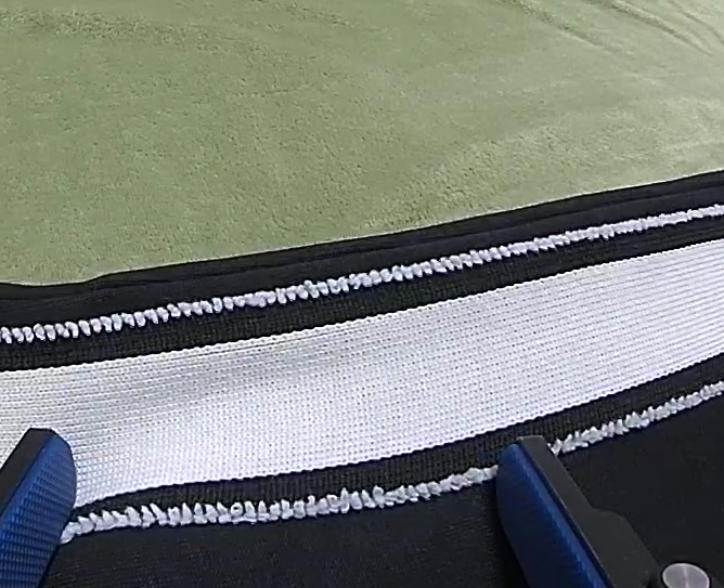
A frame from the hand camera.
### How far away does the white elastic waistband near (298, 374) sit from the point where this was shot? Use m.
about 0.120m

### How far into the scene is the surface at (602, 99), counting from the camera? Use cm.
about 28.3cm

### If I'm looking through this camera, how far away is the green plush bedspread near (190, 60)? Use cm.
about 26.5cm

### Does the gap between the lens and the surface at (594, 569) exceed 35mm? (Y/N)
Y

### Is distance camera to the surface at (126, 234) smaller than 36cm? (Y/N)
Y

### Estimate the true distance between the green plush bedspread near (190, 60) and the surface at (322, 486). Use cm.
about 21.4cm

